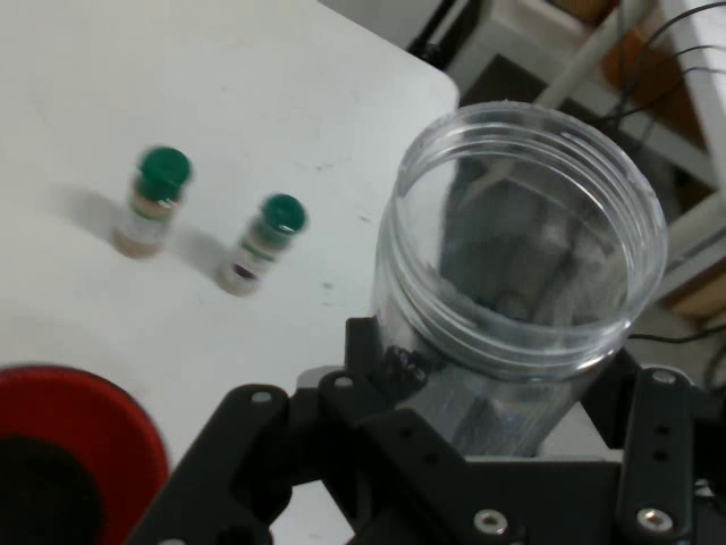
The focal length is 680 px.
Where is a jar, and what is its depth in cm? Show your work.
Pixel: (165, 169)
Endpoints: (132, 195), (175, 211)
Span in pixels = √((175 − 132)² + (211 − 195)²) = 46 px
True span ≈ 3.2 cm
Depth = focal length × true span / span in pixels = 680 × 3.2 / 46 = 47.3 cm
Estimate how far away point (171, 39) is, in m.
0.70
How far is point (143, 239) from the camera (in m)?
0.53
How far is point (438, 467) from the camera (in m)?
0.11
